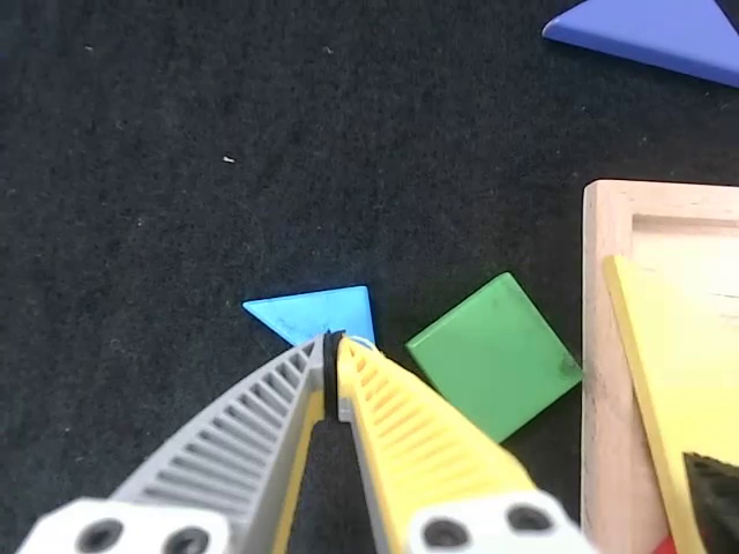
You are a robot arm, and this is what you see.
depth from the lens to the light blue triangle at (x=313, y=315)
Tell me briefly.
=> Estimated at 5.6 inches.
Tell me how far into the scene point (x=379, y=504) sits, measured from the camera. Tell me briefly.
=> Roughly 3.2 inches.
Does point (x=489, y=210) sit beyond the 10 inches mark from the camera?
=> no
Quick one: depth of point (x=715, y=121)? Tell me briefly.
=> 6.3 inches.
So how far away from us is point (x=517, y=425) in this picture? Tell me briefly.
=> Approximately 5.5 inches.
